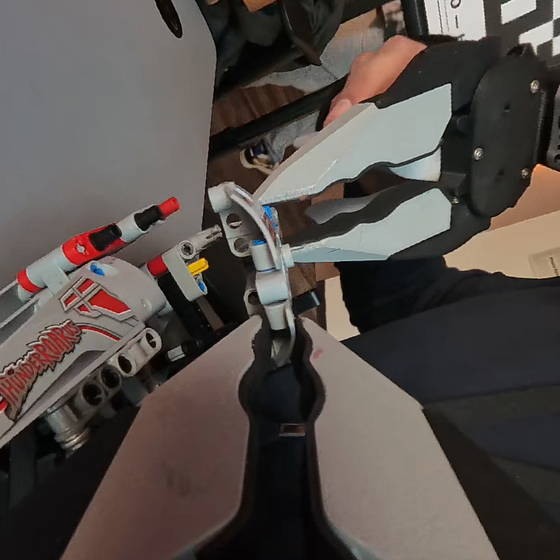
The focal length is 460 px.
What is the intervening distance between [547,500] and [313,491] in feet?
0.68

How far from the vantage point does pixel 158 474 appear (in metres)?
0.07

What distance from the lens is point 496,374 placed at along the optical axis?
0.888 feet

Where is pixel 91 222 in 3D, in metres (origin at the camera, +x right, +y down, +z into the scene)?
(-0.084, -0.022, 0.214)

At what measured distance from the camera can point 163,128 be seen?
311 millimetres

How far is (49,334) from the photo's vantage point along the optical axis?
4.16 inches

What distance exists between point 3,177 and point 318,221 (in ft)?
0.45

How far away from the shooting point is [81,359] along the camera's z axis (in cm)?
10.9

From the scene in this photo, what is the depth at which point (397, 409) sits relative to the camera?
0.09 metres

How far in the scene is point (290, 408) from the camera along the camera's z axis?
0.883ft

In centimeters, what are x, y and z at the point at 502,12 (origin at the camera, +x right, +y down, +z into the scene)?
(25.7, -29.2, 59.2)

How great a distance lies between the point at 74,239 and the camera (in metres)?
0.14

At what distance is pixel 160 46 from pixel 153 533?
0.35 metres

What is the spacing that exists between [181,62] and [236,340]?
31.6 cm

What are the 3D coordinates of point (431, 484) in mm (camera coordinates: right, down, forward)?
(26, 35, 72)

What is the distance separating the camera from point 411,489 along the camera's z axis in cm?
7.1
